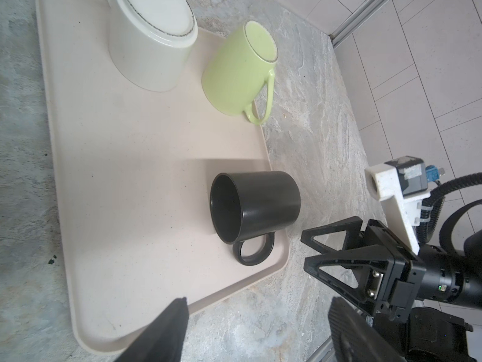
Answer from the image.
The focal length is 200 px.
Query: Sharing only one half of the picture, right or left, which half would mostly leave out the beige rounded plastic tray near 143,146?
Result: right
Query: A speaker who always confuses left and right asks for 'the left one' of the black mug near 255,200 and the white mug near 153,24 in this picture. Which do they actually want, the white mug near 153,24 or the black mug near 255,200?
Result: the black mug
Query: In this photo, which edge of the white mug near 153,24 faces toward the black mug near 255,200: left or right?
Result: right
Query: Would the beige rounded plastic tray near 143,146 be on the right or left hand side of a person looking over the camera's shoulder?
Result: left
